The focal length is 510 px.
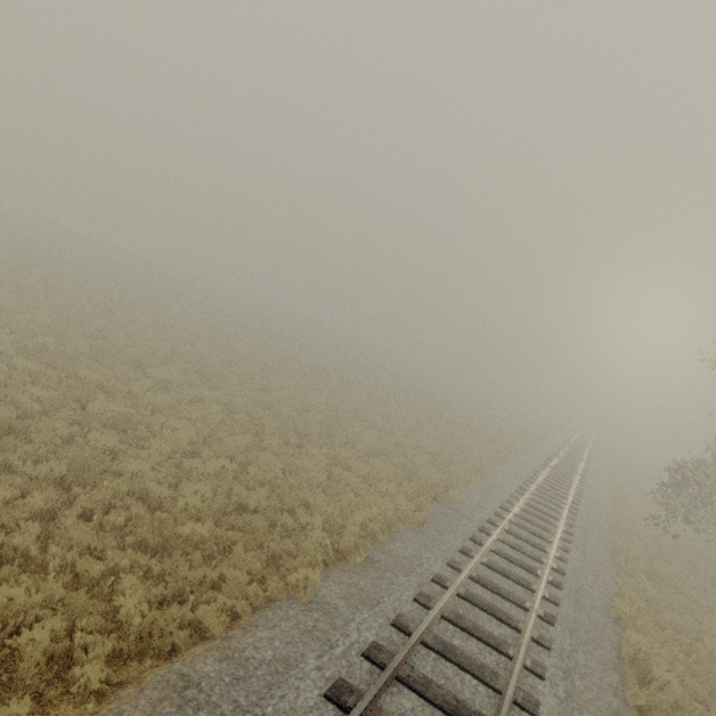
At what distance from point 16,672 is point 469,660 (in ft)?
19.4

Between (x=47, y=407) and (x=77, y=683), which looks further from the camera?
(x=47, y=407)

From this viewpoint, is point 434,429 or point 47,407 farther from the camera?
point 434,429

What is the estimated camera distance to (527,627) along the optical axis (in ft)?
28.5

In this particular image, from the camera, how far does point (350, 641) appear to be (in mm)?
7016

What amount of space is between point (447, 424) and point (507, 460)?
592 centimetres

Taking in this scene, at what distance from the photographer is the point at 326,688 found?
5956 millimetres

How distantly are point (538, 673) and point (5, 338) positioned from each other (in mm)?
16063

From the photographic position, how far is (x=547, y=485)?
22779 millimetres

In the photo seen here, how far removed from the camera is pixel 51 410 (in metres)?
11.9

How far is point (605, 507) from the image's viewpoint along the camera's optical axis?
23661 mm

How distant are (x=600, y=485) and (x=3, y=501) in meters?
30.1

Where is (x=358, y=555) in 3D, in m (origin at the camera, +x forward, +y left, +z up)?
(9.69, -0.02, -3.94)

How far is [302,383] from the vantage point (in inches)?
1052

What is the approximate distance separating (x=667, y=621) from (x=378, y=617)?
1065cm

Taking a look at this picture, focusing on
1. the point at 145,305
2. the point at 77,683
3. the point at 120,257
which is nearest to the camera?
the point at 77,683

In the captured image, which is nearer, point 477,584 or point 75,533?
point 75,533

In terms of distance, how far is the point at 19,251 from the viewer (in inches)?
1313

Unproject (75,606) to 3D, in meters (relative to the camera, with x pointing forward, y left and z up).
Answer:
(6.80, 3.80, -3.40)

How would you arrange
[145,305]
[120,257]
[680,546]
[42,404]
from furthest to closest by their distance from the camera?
[120,257]
[145,305]
[680,546]
[42,404]
